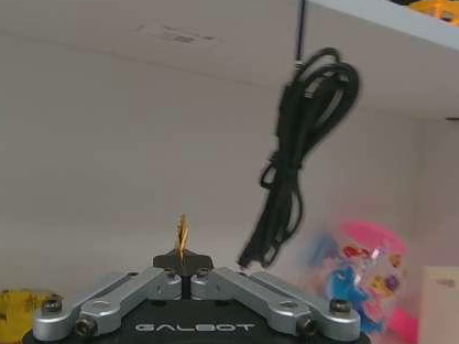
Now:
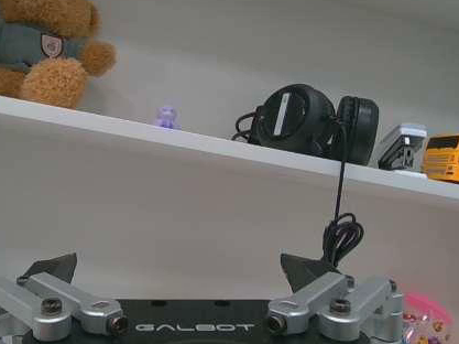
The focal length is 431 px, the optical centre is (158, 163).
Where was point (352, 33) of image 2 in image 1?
out of view
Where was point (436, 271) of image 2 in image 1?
[378, 192]
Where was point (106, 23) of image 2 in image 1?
out of view
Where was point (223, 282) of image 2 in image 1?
[104, 229]
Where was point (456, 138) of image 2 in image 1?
out of view
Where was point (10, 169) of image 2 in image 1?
out of view
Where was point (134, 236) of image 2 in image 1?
out of view
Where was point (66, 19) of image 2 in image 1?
out of view
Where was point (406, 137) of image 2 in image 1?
out of view
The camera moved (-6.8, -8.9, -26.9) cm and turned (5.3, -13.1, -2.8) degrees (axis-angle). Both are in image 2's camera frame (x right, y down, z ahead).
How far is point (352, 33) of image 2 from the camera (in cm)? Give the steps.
Match in image 1: out of view, so can't triangulate
Depth by eye ≈ 78.7 cm
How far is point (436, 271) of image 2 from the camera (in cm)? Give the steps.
Match in image 1: (378, 192)
Lens distortion: small
With the camera's turn undone = (378, 192) rotated by (-5.3, 13.1, 2.8) degrees = (522, 256)
Disparity in x = 522 − 436 = 86 px
Pixels from centre = 522 − 158 = 364 px
Depth = (focal length × move right − pixels from centre × move ahead) ÷ disparity = (431 × (-6.8) − 364 × (-26.9)) ÷ 86 = (-2930.8 − (-9791.6)) ÷ 86 = 6860.8 ÷ 86 = 79.8 cm
